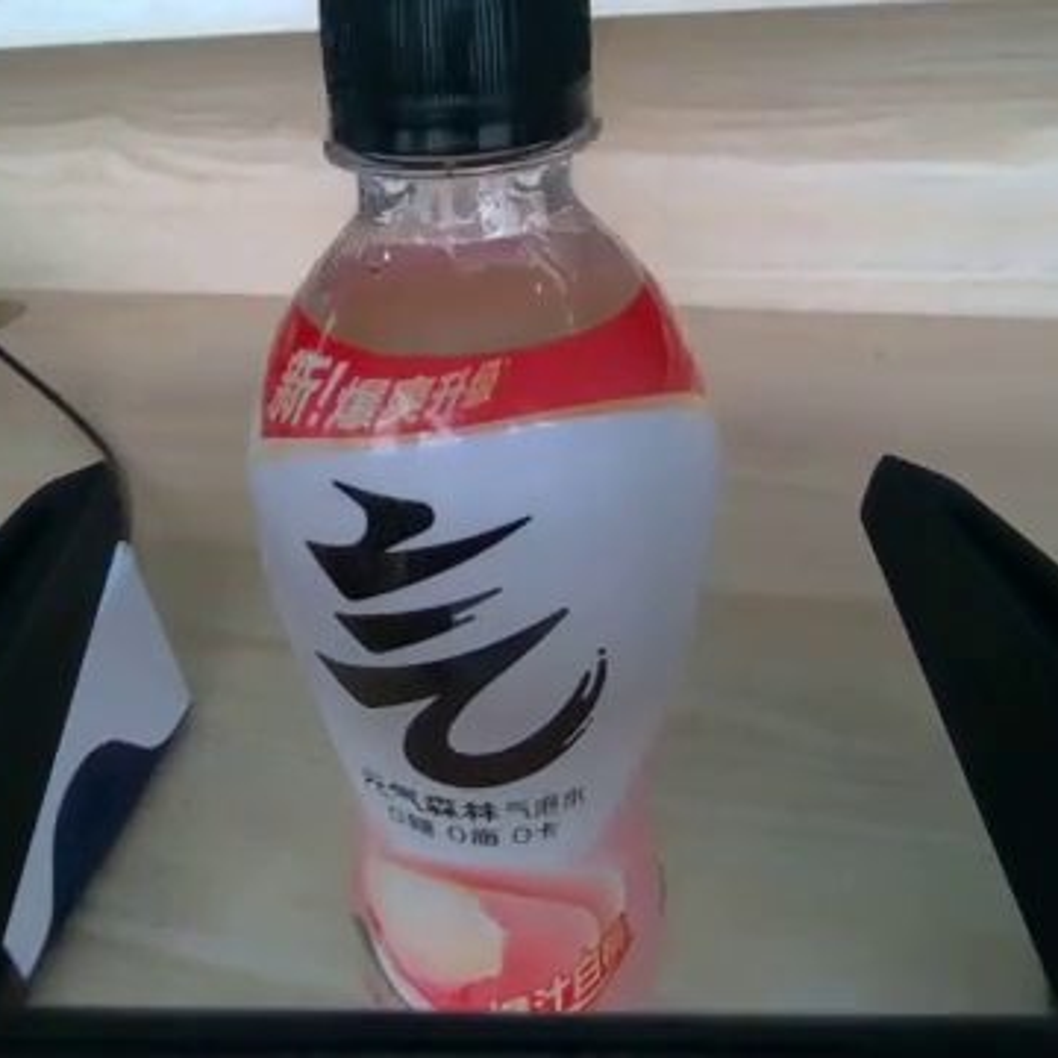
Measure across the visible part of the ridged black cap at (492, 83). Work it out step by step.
True span ~ 2.9 cm
Edges: (324, 83), (589, 83)
Span in pixels = 589 - 324 = 265 px
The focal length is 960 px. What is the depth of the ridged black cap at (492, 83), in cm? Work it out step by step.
Distance = focal length * true span / span in pixels = 960 * 2.9 / 265 = 10.5 cm
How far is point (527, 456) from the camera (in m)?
0.108
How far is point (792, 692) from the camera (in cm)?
25.3
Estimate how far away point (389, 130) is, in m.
0.104
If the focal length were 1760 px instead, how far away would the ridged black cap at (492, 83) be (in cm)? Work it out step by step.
Distance = focal length * true span / span in pixels = 1760 * 2.9 / 265 = 19.3 cm
